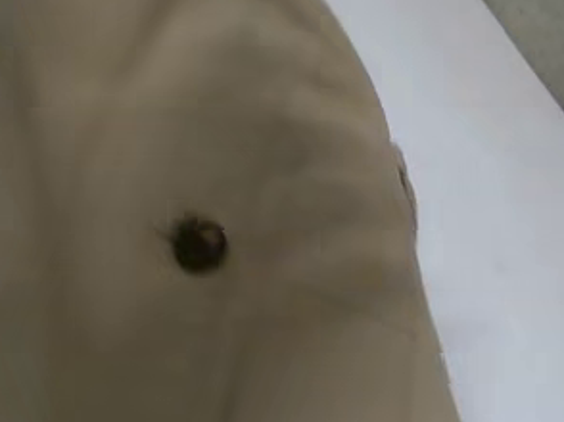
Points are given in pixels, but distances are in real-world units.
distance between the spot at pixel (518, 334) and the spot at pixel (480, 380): 5.5 cm.
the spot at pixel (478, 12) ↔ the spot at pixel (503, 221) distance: 30.0 cm.
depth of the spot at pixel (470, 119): 52.0 cm.
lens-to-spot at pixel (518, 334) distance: 38.6 cm.
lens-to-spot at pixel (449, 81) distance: 53.7 cm.
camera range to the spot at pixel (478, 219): 43.8 cm.
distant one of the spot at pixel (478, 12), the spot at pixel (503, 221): The spot at pixel (478, 12).
